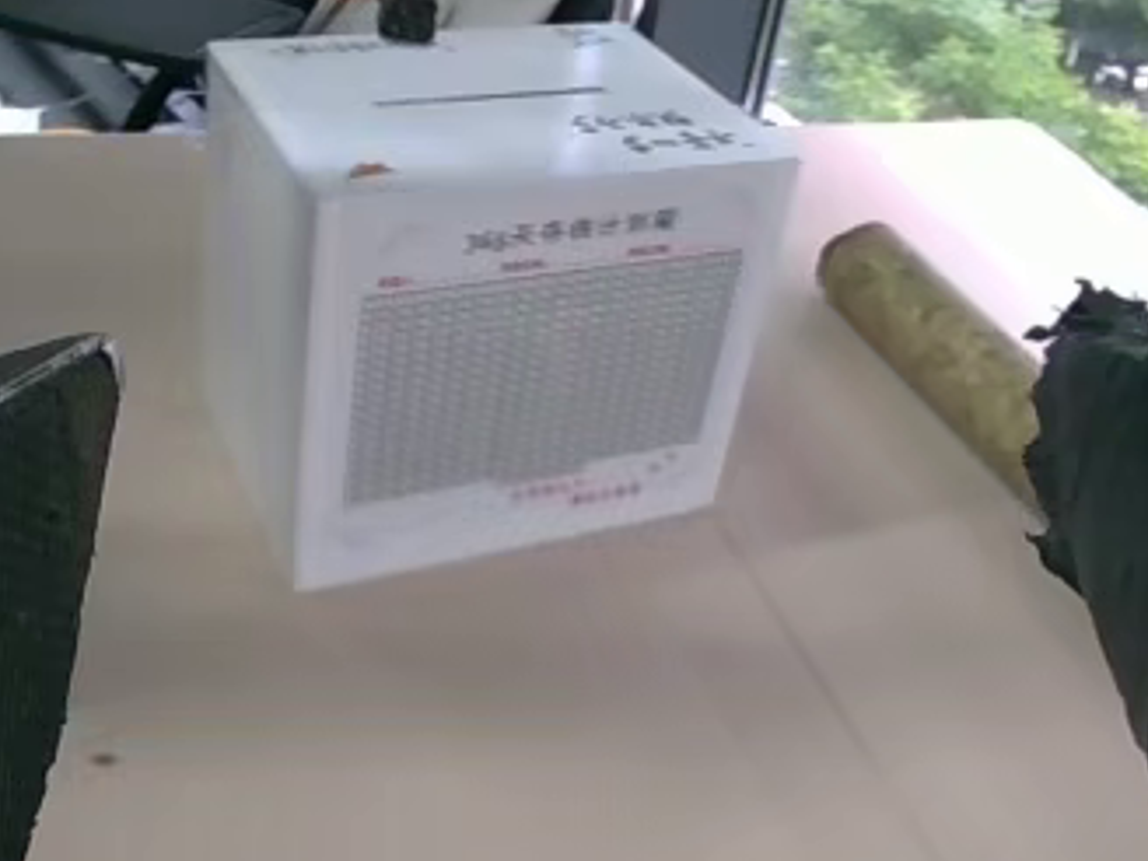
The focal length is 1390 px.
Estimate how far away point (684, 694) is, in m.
0.42
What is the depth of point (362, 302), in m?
0.40
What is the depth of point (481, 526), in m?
0.44
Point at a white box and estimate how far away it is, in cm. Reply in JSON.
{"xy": [498, 243], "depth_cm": 40.8}
